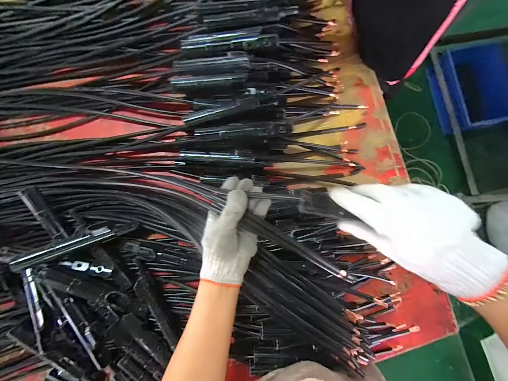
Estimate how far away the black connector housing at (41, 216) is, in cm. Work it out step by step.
Opposite edges: (26, 189), (62, 238)
Real size ≈ 11.9 cm
Apparent size = √((62 − 26)² + (238 − 189)²) = 61 px
Focal length ≈ 220 px
Distance from the camera = focal length × real size / apparent size = 220 × 11.9 / 61 = 42.9 cm
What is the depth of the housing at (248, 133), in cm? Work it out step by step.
Opposite edges: (193, 134), (292, 129)
Real size ≈ 19.9 cm
Apparent size = √((292 − 193)² + (134 − 129)²) = 99 px
Distance from the camera = focal length × real size / apparent size = 220 × 19.9 / 99 = 44.2 cm
